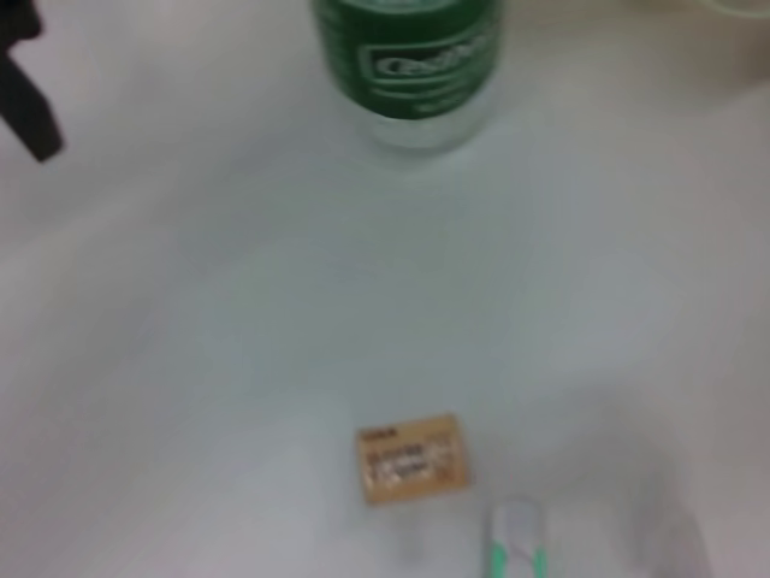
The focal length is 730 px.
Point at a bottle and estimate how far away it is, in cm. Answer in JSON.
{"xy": [413, 63], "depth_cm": 20.3}
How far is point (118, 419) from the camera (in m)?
0.237
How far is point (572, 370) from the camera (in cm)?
23.3
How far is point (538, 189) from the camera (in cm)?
25.2
